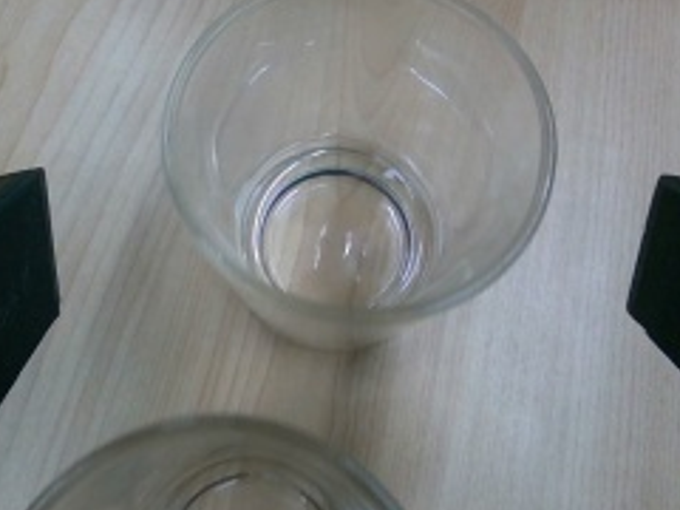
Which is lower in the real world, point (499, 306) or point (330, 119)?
point (499, 306)
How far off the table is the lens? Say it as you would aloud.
nineteen centimetres
